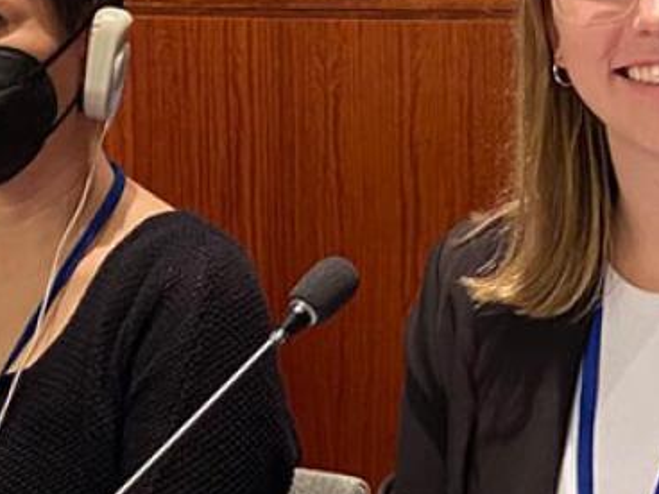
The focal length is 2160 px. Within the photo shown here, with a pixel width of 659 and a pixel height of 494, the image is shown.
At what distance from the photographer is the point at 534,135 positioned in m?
1.95

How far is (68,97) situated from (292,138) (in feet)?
3.10

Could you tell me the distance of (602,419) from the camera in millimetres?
1828

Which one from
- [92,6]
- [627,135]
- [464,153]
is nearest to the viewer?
[627,135]

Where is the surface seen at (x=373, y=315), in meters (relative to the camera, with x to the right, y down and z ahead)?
(0.06, 0.10, 3.03)

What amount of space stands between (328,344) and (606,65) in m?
1.30

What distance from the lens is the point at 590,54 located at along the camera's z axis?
5.99 ft

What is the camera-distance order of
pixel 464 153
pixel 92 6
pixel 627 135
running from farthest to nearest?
pixel 464 153 > pixel 92 6 > pixel 627 135

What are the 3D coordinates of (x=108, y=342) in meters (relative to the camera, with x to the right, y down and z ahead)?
(-0.21, 0.09, 2.07)

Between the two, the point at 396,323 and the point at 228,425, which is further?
the point at 396,323

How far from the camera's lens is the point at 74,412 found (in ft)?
6.74

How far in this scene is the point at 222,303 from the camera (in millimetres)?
2054

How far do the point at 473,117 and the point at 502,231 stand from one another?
3.14 ft

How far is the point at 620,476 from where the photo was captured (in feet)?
5.89

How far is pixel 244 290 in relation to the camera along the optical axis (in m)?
2.07

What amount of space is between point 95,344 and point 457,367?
14.5 inches

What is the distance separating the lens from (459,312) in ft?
6.36

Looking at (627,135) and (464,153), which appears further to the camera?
(464,153)

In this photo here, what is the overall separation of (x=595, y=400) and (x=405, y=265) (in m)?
1.18

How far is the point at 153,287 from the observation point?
207cm

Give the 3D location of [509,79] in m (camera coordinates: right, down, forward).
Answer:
(0.24, -0.22, 2.86)

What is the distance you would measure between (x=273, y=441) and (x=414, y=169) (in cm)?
103
